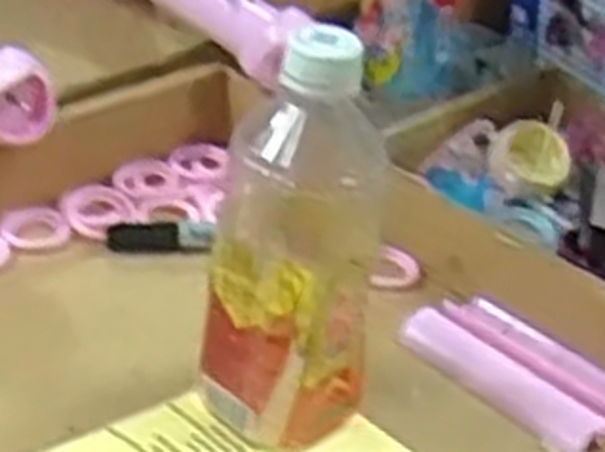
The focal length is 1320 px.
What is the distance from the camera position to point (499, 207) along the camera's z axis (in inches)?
30.03

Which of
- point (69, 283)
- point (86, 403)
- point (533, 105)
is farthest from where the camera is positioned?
point (533, 105)

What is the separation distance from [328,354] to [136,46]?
1.407 feet

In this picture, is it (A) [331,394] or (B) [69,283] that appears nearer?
(A) [331,394]

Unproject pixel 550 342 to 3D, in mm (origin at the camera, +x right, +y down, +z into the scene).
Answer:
(124, 58, 656)

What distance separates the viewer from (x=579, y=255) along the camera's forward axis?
0.705m

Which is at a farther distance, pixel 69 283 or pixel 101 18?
pixel 101 18

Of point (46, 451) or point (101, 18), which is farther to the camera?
point (101, 18)

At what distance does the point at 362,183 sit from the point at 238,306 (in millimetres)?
73

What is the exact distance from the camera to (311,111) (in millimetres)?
516

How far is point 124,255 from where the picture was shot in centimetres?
69.3

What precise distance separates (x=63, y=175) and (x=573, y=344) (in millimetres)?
297

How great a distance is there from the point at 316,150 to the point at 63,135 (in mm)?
241

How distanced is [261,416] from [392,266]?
0.175 m

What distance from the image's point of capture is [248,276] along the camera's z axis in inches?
21.35

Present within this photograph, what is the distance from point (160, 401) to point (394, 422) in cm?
10.9

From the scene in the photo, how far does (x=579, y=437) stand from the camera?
612 millimetres

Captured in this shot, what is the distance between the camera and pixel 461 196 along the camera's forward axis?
757mm

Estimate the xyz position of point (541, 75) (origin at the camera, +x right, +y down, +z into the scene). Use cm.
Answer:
(15.1, -9.6, 83.8)

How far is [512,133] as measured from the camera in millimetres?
783

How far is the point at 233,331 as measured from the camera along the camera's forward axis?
0.561 meters

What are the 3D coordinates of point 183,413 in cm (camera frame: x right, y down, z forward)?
(-5.3, 8.4, 59.0)

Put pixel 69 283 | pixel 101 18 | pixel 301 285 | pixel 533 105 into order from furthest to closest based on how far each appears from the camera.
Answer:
pixel 101 18 → pixel 533 105 → pixel 69 283 → pixel 301 285
